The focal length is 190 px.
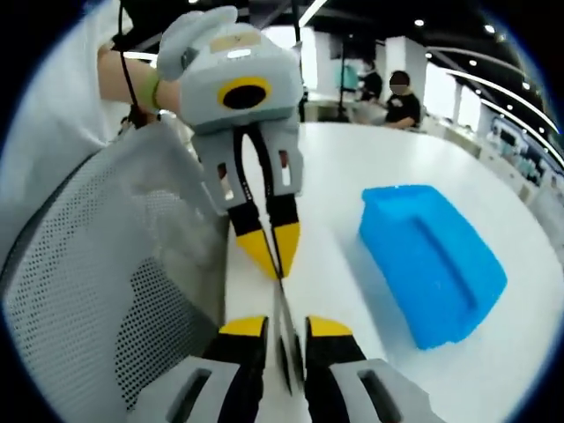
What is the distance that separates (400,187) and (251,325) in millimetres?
202

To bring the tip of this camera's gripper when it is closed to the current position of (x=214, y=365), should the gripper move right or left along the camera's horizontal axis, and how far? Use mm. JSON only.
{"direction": "left", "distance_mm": 31}

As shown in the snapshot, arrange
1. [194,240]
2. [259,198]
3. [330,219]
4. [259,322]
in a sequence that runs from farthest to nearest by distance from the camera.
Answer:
[259,198]
[330,219]
[194,240]
[259,322]

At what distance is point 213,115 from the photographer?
0.298ft

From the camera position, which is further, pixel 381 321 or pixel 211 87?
pixel 381 321

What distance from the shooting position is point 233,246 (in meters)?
0.200

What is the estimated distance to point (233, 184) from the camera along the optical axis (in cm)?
12.8

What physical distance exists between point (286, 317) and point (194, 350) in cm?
9.3

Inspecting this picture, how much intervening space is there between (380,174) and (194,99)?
0.334 metres

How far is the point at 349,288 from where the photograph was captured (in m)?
0.157

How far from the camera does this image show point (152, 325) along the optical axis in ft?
0.362

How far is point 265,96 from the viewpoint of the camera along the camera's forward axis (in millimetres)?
87

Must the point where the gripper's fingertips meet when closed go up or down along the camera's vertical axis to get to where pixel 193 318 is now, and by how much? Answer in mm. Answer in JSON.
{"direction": "down", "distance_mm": 28}

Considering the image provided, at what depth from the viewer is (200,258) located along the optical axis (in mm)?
192

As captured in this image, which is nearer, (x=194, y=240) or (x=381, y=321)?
(x=381, y=321)

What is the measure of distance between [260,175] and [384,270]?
0.250 m

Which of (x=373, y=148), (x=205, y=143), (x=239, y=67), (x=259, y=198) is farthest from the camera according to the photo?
(x=373, y=148)

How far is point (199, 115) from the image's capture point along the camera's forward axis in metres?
0.088

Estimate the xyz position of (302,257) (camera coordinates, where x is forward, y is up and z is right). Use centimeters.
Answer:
(18.6, -3.3, 1.8)

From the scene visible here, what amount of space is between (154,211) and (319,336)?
0.185m

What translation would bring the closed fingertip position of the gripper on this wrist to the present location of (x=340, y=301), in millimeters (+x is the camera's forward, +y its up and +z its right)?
(23, -6, 45)

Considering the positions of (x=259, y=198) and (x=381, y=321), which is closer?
(x=381, y=321)

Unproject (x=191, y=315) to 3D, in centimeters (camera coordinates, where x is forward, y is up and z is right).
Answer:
(14.8, -8.7, -8.9)

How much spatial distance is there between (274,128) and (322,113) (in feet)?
8.389

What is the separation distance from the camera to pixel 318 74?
9.739 feet

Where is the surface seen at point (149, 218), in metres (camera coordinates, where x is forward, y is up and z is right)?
(0.152, 0.007, -0.136)

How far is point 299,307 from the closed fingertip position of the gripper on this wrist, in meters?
0.025
